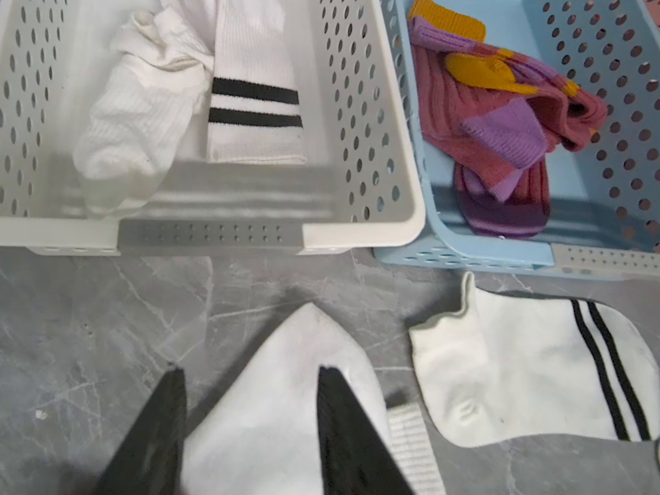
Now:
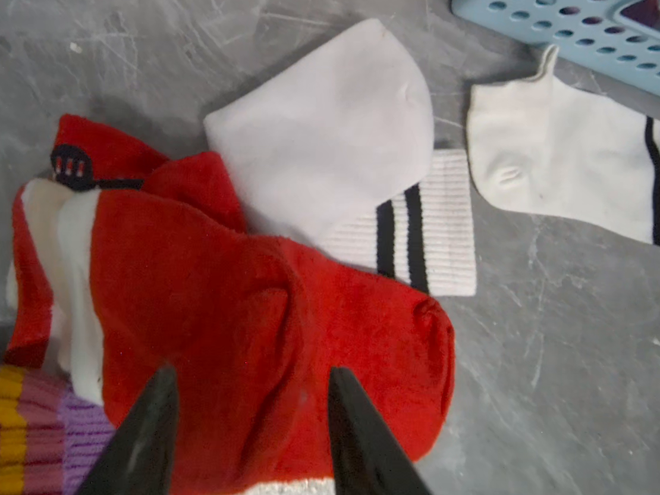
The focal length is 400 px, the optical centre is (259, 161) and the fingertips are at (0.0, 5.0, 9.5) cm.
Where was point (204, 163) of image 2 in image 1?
out of view
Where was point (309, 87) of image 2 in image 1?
[262, 389]
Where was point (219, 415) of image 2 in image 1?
out of view
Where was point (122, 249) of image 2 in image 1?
out of view
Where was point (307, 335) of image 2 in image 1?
out of view
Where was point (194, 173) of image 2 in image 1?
out of view
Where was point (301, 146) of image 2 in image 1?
[264, 457]
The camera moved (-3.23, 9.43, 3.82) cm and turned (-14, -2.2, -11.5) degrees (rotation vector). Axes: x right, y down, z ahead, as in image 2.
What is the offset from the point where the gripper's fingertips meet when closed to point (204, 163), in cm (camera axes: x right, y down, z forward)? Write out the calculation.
Same point in image 1: out of view, so can't triangulate
Depth ≈ 16.2 cm
Right of the camera = (x - centre x) * depth / focal length = (204 - 259) * 16.2 / 400 = -2.2 cm
Down from the camera = (y - centre y) * depth / focal length = (163 - 161) * 16.2 / 400 = 0.1 cm
Offset = (right, down, depth) - fingertips = (-2.2, 0.1, 16.2) - (0.0, 5.0, 9.5) = (-2.2, -4.9, 6.7) cm
Is that point where the fingertips would close? no
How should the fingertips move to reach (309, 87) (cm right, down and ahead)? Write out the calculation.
Same point in image 1: (262, 389)
Lens distortion: small, but non-square pixels can throw off triangulation
Depth ≈ 19.9 cm
Right of the camera ≈ 2.5 cm
Down from the camera ≈ -3.5 cm
Offset = (right, down, depth) - fingertips = (2.5, -3.5, 19.9) - (0.0, 5.0, 9.5) = (2.5, -8.5, 10.4) cm
Is that point where the fingertips would close? no
